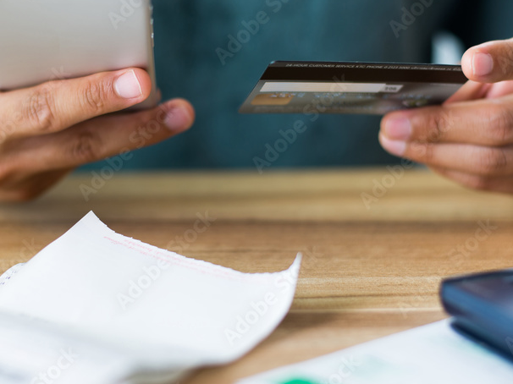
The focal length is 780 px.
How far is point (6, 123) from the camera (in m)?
0.305
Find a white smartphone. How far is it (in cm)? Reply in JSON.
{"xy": [59, 24], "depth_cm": 27.5}
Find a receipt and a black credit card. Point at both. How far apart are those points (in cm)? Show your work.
Receipt: pixel (146, 298), depth ≈ 22.1 cm
Black credit card: pixel (352, 87), depth ≈ 28.9 cm
Gap across the image ≈ 9.7 cm
Depth gap = 28.9 - 22.1 = 6.8 cm
Distance = sqrt(gap across the image^2 + depth gap^2) = sqrt(9.7^2 + 6.8^2) = 11.8 cm
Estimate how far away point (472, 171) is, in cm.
34.1
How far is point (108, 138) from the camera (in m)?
0.320
